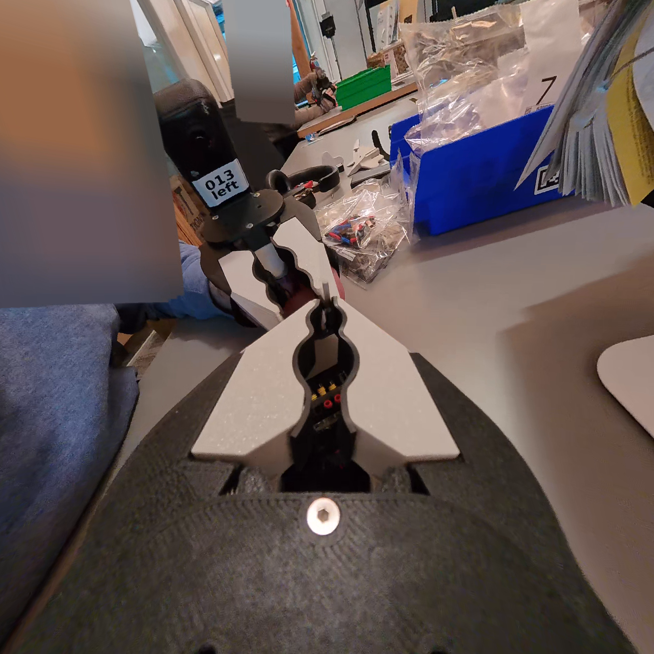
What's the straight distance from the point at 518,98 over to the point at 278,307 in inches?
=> 12.9 inches
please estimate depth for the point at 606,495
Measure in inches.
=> 5.4 inches
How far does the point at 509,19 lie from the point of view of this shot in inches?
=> 9.8 inches
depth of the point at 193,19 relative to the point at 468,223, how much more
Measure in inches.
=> 130.7 inches
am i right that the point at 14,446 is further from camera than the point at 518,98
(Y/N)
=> N
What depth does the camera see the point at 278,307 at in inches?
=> 6.5 inches
